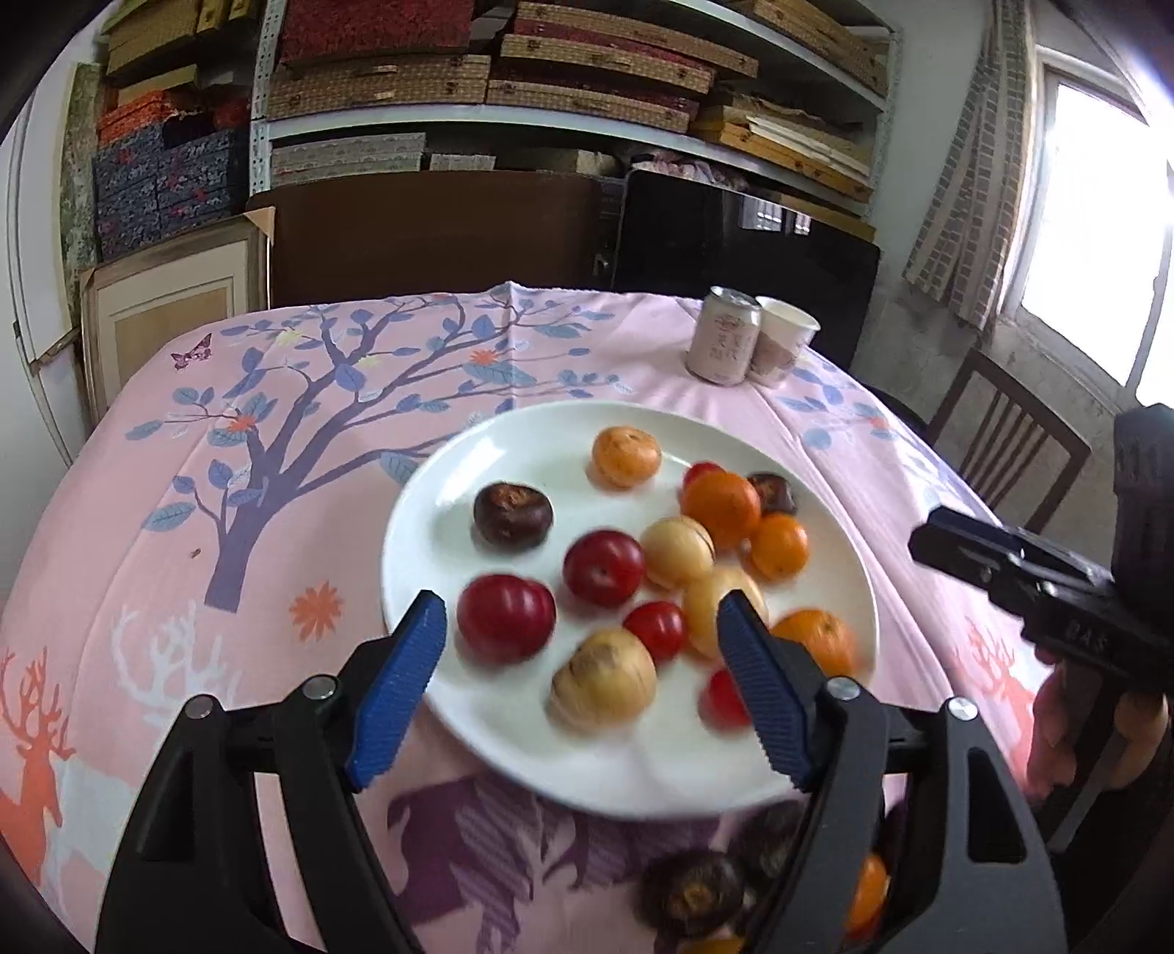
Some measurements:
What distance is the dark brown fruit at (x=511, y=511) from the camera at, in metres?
About 0.22 metres

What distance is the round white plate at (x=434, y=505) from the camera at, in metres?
About 0.22 metres

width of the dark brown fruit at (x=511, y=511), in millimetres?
About 41 millimetres

